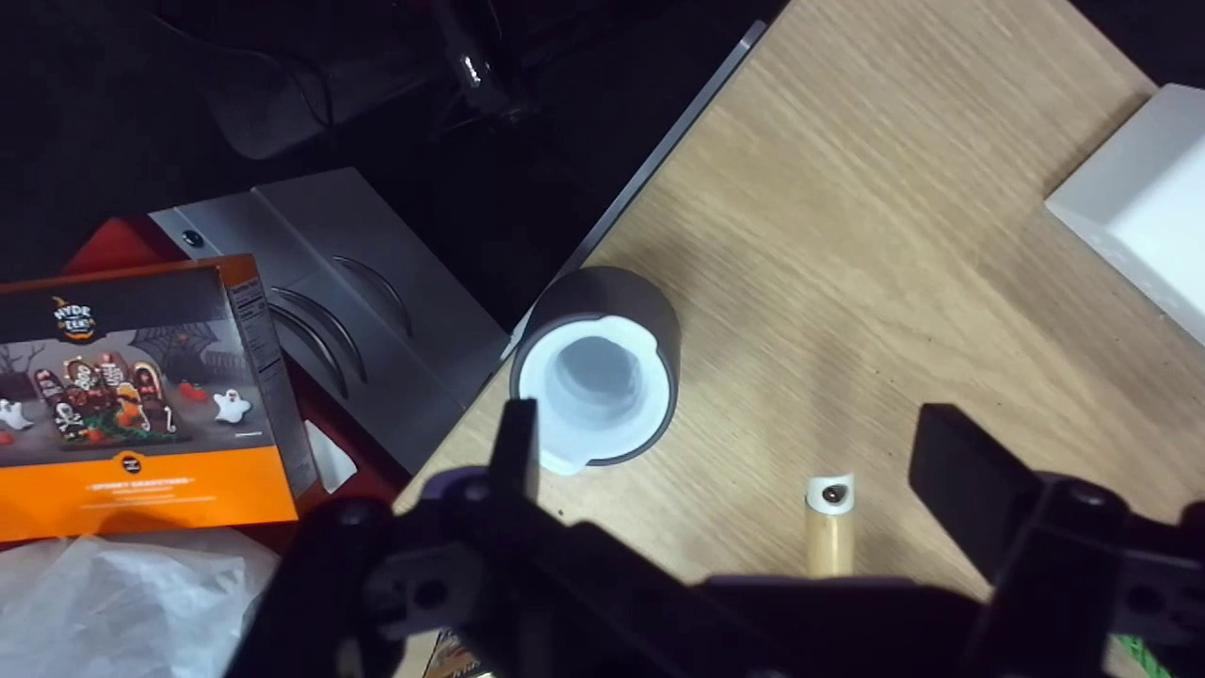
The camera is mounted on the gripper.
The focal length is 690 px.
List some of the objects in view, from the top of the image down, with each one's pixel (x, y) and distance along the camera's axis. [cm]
1. white box: [1138, 201]; 33.2 cm
2. gray metal cabinet: [359, 301]; 92.2 cm
3. black and white cup: [598, 353]; 42.7 cm
4. orange and black box: [161, 396]; 64.7 cm
5. wooden cylinder: [828, 527]; 36.0 cm
6. clear plastic bag: [173, 605]; 65.2 cm

